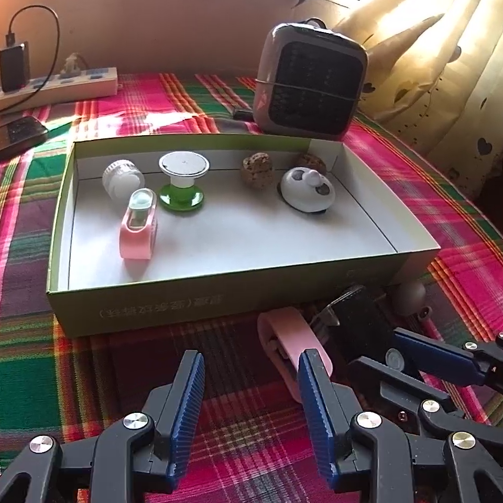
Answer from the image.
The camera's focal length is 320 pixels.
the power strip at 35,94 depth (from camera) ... 0.301 m
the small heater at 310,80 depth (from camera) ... 0.289 m
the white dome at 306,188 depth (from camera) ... 0.242 m
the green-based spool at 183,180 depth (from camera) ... 0.204 m
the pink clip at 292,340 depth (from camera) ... 0.146 m
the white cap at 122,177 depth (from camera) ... 0.196 m
